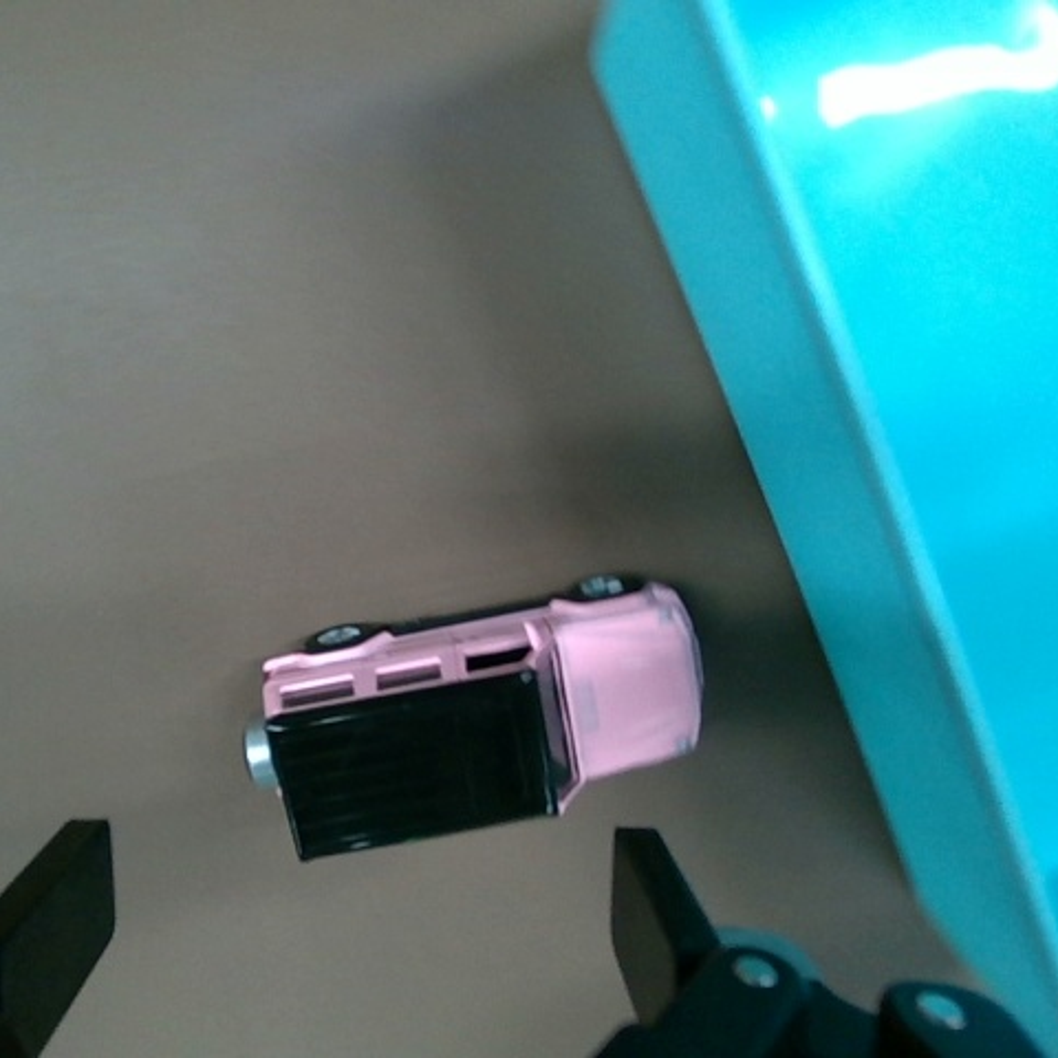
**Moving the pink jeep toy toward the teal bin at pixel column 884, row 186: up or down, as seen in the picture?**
up

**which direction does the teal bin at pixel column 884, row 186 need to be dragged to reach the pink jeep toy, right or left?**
left

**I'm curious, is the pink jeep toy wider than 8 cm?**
no

